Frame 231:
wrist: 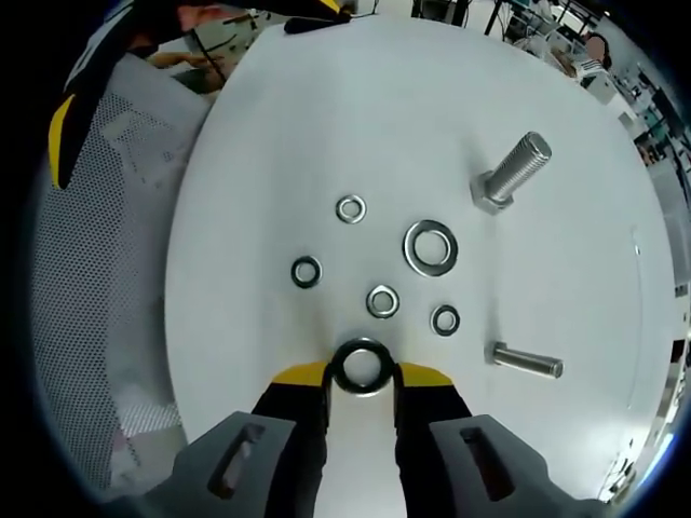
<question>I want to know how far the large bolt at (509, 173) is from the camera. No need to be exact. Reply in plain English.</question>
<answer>Looking through the camera, the large bolt at (509, 173) is about 103 mm away.</answer>
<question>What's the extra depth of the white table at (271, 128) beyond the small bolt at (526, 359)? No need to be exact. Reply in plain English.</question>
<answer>The difference in camera distance, the white table at (271, 128) minus the small bolt at (526, 359), is 73 mm.</answer>
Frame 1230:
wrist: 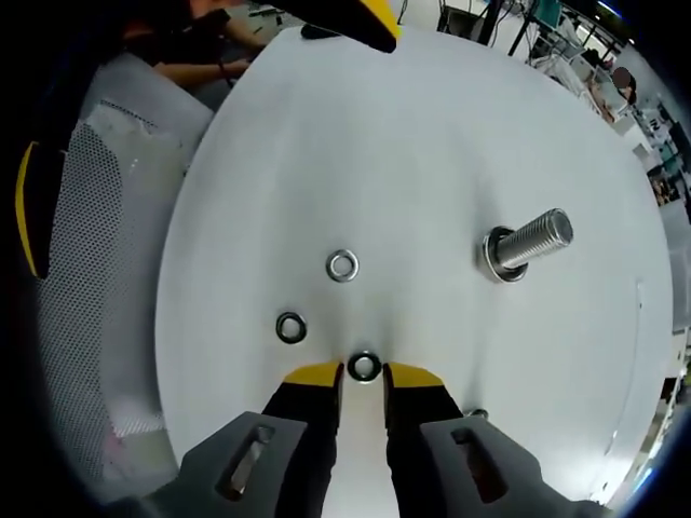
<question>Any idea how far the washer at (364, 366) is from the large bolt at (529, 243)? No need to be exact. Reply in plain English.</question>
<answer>From the washer at (364, 366) to the large bolt at (529, 243) it is 110 mm.</answer>
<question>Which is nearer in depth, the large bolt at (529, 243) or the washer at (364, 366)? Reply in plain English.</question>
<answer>Of the large bolt at (529, 243) and the washer at (364, 366), nearest the camera position is the large bolt.</answer>
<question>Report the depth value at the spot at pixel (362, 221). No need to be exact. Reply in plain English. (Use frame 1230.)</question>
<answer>The z-distance from the camera to the spot at pixel (362, 221) is 140 mm.</answer>
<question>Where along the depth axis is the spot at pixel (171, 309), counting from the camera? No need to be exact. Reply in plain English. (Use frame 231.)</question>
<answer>The depth of the spot at pixel (171, 309) is 131 mm.</answer>
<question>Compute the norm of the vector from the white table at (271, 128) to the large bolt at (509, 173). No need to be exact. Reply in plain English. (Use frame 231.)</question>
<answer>A straight line from the white table at (271, 128) to the large bolt at (509, 173) would be 178 mm long.</answer>
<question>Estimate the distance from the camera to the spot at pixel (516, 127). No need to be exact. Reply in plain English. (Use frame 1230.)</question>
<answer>Along the camera's viewing axis, the spot at pixel (516, 127) is 163 mm out.</answer>
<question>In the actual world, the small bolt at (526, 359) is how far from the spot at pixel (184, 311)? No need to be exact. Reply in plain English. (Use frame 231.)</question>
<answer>The estimated distance from the spot at pixel (184, 311) to the small bolt at (526, 359) is 216 mm.</answer>
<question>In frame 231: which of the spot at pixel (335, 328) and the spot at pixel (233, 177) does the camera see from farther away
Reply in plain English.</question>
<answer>Comparing how far the spot at pixel (335, 328) and the spot at pixel (233, 177) are from the camera, the farther is the spot at pixel (233, 177).</answer>
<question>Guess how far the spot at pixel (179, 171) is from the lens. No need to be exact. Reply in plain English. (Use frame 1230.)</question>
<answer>The photo places the spot at pixel (179, 171) at a depth of 154 mm.</answer>
